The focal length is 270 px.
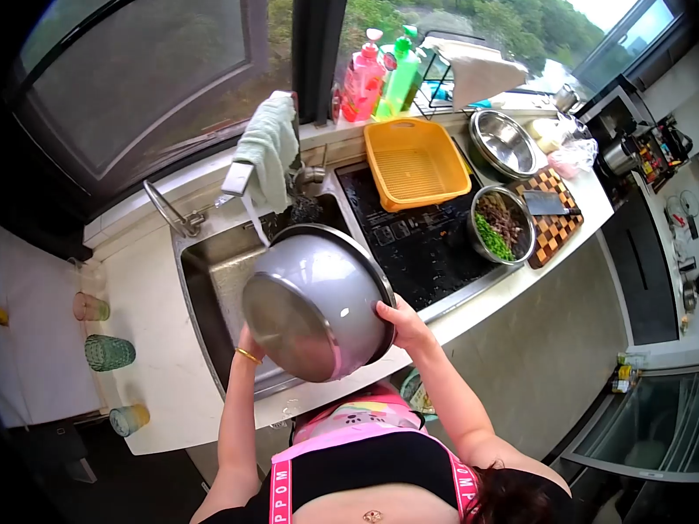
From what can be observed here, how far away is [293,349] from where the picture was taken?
1.241 feet

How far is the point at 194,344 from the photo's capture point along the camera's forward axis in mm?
543

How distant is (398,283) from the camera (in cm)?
64.7

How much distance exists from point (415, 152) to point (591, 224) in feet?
2.679

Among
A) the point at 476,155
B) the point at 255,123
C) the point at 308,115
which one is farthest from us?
the point at 476,155

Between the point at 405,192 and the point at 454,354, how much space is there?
102.0cm

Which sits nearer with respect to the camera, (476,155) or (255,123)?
(255,123)

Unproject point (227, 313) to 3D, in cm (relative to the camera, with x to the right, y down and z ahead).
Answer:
(-36.4, 15.4, 73.2)

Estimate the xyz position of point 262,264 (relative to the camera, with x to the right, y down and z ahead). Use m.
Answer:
(-0.132, 0.004, 0.396)

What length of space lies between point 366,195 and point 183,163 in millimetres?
491

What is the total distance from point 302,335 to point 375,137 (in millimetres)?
569

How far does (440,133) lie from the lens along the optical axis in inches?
25.86

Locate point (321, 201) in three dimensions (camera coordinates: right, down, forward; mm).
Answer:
(-74, -159, 694)

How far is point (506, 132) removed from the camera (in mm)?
716

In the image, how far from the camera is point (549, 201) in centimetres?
72.9

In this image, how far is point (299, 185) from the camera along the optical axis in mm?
620

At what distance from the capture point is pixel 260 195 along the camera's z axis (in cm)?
39.0

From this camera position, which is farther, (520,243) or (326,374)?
(520,243)

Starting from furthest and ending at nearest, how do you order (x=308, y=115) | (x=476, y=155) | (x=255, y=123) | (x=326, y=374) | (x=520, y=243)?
(x=476, y=155)
(x=520, y=243)
(x=308, y=115)
(x=326, y=374)
(x=255, y=123)

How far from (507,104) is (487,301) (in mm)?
740

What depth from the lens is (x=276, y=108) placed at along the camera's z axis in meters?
0.321

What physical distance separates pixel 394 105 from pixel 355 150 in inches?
6.68
